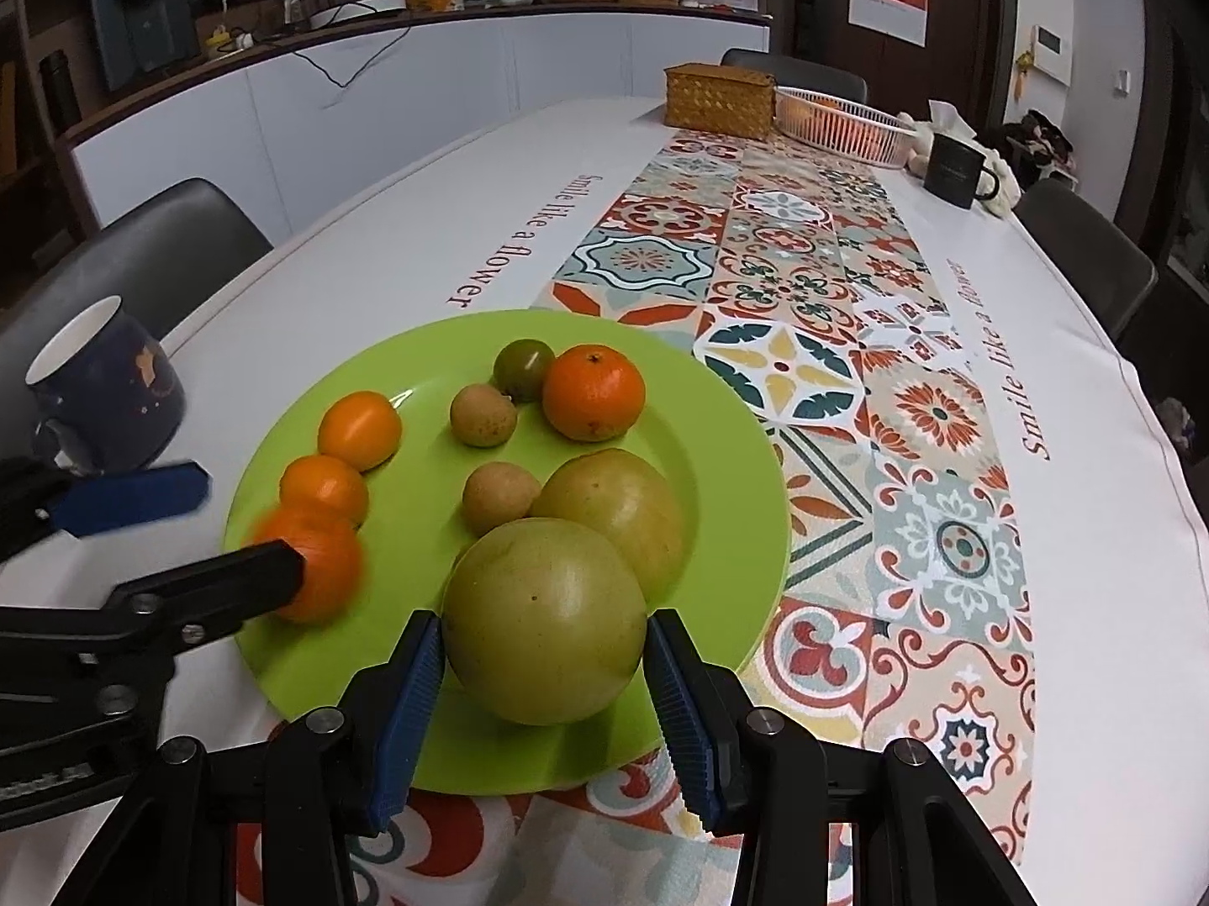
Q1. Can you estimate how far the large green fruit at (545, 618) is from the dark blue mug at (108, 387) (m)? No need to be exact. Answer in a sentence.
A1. From the dark blue mug at (108, 387) to the large green fruit at (545, 618) it is 0.26 meters.

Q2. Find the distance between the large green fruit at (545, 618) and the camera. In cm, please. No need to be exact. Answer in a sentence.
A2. The camera is separated from the large green fruit at (545, 618) by 10 centimeters.

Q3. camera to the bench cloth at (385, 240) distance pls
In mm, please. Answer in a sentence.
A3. Looking through the camera, the bench cloth at (385, 240) is about 389 millimeters away.

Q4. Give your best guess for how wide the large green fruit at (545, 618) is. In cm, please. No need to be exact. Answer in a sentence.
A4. The real width of the large green fruit at (545, 618) is roughly 4 centimeters.

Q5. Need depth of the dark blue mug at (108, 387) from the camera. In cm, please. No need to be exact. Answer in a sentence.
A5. From the viewpoint of this photo, the dark blue mug at (108, 387) is 20 centimeters away.

